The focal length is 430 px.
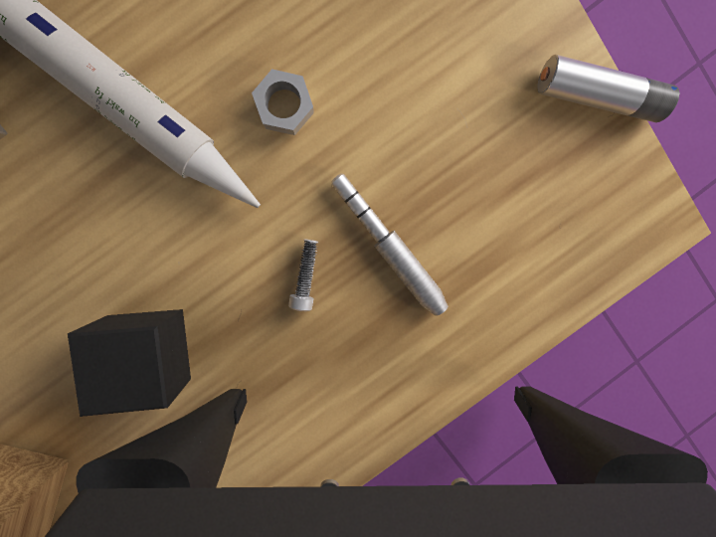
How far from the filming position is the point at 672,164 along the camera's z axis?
18.2cm

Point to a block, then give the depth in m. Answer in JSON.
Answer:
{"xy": [129, 362], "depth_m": 0.143}

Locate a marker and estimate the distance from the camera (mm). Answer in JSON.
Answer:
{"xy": [116, 95], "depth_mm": 143}

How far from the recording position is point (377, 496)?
4.10 inches

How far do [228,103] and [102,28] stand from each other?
5.0 centimetres

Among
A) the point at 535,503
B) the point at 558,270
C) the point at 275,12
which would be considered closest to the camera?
the point at 535,503

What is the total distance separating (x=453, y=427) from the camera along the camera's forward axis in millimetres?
187

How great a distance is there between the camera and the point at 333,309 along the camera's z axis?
6.92 inches

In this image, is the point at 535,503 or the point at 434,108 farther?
the point at 434,108

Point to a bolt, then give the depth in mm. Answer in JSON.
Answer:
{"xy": [304, 278], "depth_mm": 167}

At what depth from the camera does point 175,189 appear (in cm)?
16.5

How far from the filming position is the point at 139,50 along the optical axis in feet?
0.519

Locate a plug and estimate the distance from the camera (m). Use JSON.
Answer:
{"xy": [393, 250], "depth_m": 0.165}

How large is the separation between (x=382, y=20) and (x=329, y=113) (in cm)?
4.0

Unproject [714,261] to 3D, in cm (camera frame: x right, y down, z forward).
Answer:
(15.6, -0.3, 18.9)

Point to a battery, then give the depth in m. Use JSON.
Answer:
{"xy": [607, 89], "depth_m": 0.161}

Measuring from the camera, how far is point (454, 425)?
18.7 centimetres

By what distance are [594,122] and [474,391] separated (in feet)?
0.399

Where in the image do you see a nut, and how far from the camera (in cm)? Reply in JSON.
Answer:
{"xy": [274, 86], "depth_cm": 15.7}

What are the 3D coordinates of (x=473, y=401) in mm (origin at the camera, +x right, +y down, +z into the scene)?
(50, 57, 186)

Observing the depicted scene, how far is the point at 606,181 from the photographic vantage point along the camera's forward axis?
0.179 metres

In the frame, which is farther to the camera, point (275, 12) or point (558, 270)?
point (558, 270)

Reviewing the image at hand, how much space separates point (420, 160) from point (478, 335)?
7.7cm
